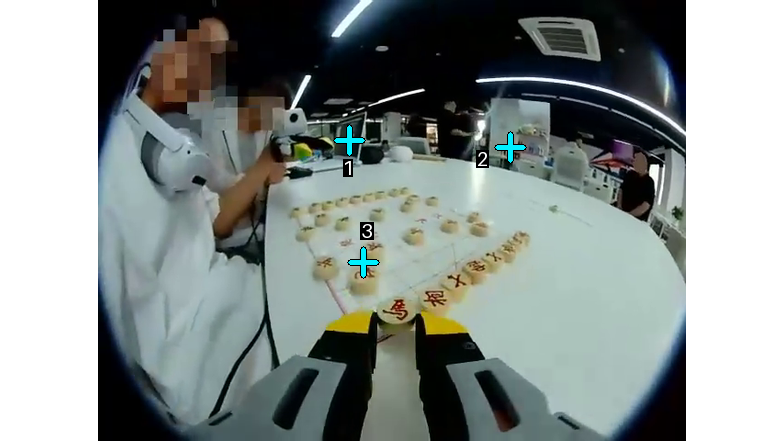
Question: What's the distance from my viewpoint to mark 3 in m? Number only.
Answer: 0.203

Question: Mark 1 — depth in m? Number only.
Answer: 0.920

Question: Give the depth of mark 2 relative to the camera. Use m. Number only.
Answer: 3.522

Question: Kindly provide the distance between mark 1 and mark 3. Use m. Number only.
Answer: 0.879

